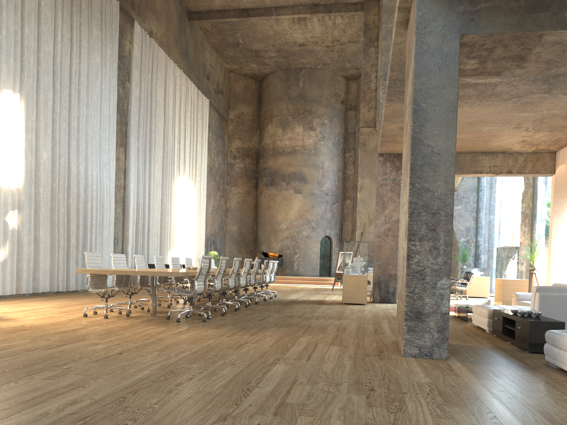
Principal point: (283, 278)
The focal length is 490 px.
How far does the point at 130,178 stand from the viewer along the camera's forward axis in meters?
15.8

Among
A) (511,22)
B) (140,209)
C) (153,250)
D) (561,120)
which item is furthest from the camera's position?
(153,250)

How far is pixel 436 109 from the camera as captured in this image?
16.1 ft

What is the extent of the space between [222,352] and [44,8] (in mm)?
10685

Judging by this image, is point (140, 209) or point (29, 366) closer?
point (29, 366)

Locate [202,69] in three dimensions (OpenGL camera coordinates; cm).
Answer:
(-378, 973, -2265)

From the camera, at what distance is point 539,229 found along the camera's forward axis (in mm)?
23730

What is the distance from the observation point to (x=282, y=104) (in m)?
26.6

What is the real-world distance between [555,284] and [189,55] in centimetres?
1777

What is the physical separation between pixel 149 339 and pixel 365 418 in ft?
11.2

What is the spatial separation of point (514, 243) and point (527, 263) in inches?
1099

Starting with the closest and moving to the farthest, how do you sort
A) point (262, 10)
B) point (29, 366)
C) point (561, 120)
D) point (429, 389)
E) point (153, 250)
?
point (429, 389) < point (29, 366) < point (561, 120) < point (153, 250) < point (262, 10)

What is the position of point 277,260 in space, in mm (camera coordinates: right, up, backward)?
(-330, 929, -25247)

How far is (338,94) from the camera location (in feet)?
88.3

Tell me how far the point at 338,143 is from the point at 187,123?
32.2 ft

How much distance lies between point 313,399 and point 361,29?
72.9ft

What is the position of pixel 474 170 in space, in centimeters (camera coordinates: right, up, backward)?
(476, 269, -1215)

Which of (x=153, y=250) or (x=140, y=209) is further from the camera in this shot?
(x=153, y=250)

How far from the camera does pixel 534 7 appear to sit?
4.74 metres

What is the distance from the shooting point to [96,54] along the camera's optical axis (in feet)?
44.4

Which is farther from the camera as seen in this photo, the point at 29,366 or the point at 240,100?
the point at 240,100

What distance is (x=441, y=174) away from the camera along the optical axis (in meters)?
4.91

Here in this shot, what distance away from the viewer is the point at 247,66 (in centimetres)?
2624
